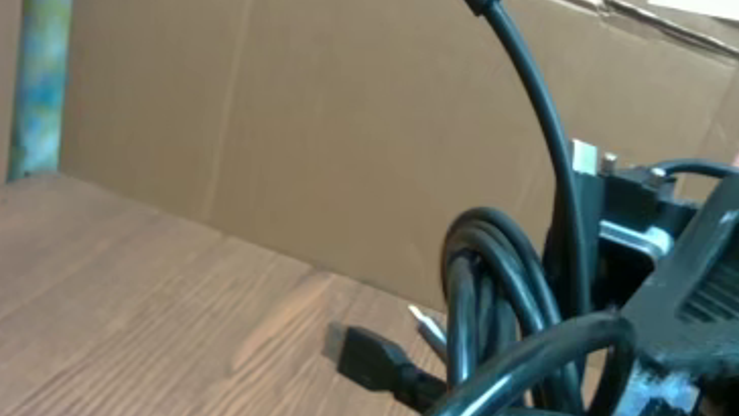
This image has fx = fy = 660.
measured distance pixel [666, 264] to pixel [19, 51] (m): 0.876
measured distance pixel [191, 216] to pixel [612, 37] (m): 0.591
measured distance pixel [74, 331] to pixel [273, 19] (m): 0.406
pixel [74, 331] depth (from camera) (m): 0.683
